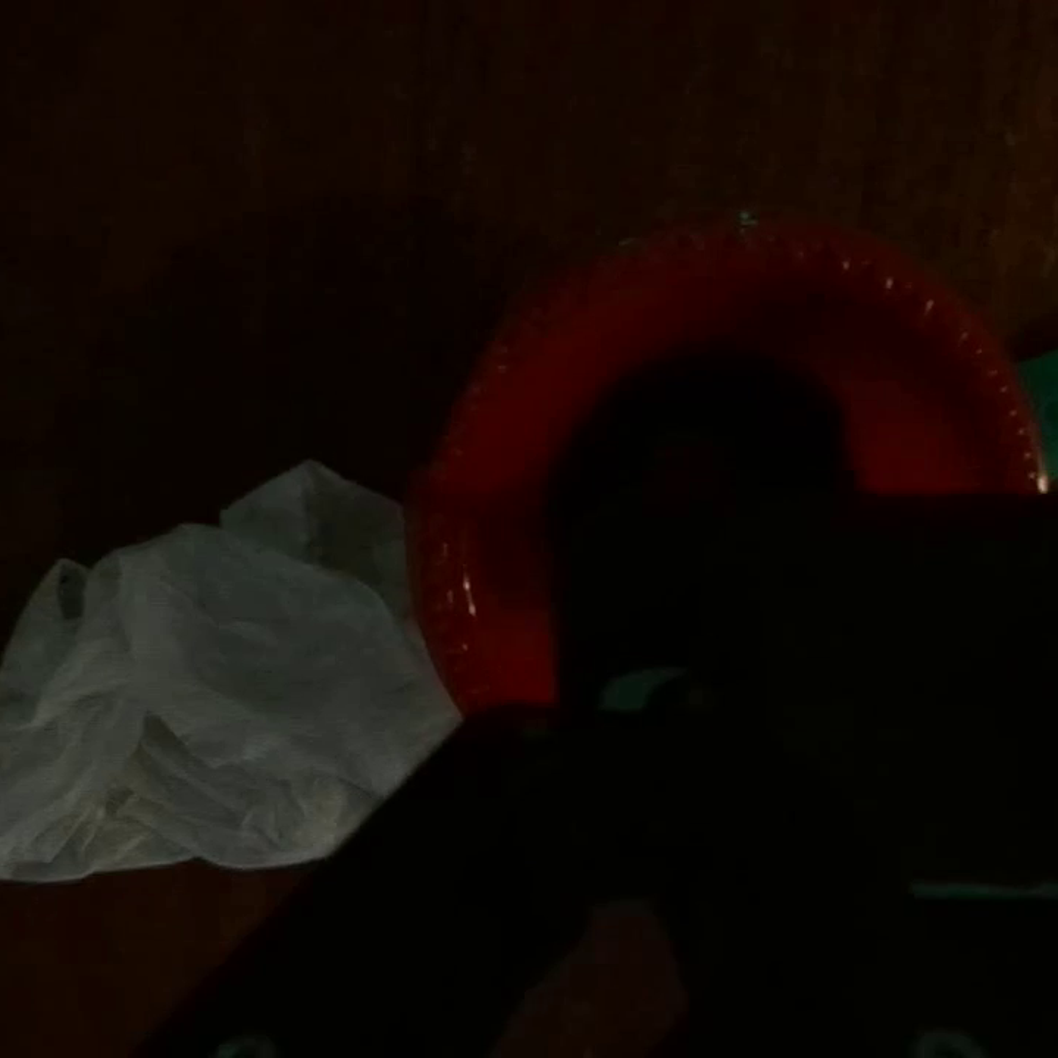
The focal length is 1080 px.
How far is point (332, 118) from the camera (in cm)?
26.9
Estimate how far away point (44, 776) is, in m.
0.287
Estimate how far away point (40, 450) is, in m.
0.281
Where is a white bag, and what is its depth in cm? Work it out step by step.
Pixel: (218, 707)
Edges: (139, 545), (227, 866)
Apparent size = sqrt((227 - 139)^2 + (866 - 545)^2) = 333 px
Real size: about 9.1 cm
Depth = focal length * real size / apparent size = 1080 * 9.1 / 333 = 29.5 cm
